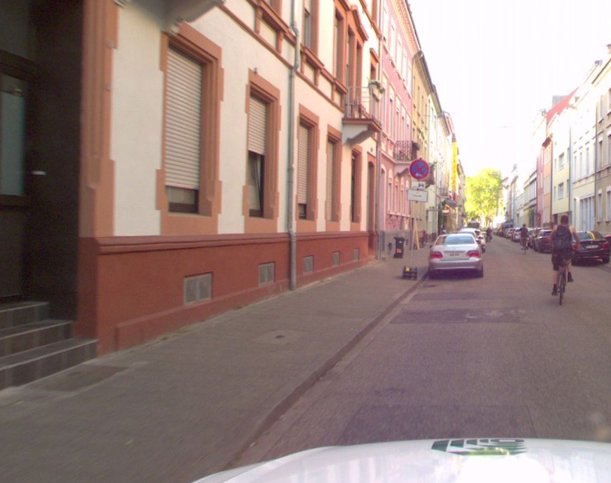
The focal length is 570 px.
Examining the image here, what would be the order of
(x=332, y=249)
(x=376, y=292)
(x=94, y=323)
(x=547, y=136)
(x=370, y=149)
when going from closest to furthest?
(x=94, y=323) < (x=376, y=292) < (x=332, y=249) < (x=370, y=149) < (x=547, y=136)

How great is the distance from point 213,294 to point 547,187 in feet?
189

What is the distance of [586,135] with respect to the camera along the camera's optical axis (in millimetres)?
37385

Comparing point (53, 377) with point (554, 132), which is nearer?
point (53, 377)

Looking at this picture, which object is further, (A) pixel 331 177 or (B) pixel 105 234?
(A) pixel 331 177

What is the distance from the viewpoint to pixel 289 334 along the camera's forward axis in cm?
786

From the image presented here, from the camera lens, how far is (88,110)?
670 centimetres

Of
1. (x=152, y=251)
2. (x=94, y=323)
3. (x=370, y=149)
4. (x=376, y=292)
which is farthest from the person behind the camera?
(x=370, y=149)

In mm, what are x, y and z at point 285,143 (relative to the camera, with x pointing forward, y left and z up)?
(12176, 287, 1977)

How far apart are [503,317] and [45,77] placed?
22.5ft

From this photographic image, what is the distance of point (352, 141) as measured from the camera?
17740 millimetres

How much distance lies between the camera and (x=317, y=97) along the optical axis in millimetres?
14235

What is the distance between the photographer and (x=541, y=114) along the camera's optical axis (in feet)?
230

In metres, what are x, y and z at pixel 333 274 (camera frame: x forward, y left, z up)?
(15.67, -0.88, -0.88)

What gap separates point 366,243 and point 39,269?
1415 centimetres

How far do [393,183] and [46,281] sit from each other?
20.4m

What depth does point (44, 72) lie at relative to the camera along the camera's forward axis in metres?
6.85

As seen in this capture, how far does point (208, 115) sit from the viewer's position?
9.26 m

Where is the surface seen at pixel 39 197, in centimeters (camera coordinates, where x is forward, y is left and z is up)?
(689, 258, 47)

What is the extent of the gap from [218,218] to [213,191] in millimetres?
425

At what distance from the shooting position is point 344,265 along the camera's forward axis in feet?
55.9

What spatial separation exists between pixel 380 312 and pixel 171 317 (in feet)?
11.1

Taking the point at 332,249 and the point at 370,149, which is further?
the point at 370,149
